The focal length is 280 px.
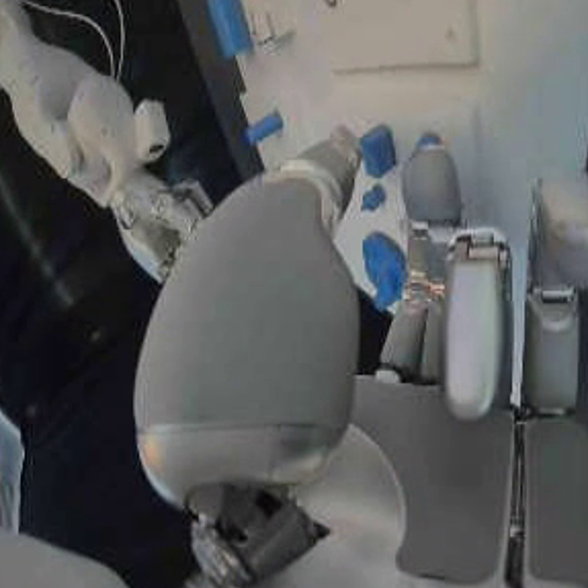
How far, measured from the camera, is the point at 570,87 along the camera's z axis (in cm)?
5.2

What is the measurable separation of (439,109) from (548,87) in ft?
0.18

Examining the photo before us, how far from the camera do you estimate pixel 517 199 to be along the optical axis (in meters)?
0.10

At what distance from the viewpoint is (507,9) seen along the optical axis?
56 millimetres

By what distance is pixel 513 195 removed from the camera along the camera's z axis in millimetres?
100

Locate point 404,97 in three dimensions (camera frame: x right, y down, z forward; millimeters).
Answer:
(57, -84, 122)

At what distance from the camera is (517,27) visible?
57mm

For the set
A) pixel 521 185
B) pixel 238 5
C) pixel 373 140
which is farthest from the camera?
pixel 238 5

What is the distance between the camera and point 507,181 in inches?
3.90

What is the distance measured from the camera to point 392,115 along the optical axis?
136mm

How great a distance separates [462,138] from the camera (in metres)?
0.10

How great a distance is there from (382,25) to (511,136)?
0.08 m

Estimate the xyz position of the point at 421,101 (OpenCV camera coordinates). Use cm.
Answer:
(6.2, -7.8, 11.4)

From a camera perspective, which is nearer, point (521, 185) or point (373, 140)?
point (521, 185)

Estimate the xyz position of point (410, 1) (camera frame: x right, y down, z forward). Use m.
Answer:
(0.046, -0.103, 0.084)

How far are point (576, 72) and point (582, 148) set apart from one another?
0.084ft

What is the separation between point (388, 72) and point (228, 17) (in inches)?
8.20

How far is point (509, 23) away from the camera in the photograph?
0.06 metres

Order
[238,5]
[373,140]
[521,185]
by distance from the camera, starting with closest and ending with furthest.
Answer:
[521,185] → [373,140] → [238,5]

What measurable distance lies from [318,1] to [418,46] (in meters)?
0.08

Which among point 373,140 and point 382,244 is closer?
point 373,140

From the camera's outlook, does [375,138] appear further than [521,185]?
Yes

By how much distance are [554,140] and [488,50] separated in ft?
0.14
